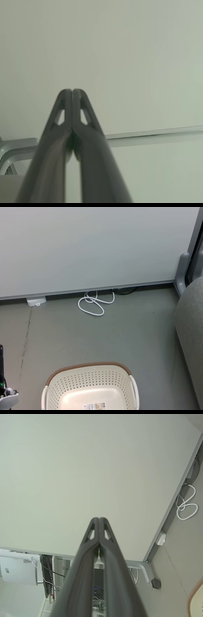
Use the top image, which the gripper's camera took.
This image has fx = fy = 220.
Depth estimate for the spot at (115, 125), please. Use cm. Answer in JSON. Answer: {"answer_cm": 92.2}
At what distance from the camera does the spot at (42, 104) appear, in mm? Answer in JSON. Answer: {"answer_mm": 836}
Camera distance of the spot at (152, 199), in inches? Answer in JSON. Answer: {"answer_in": 48.1}
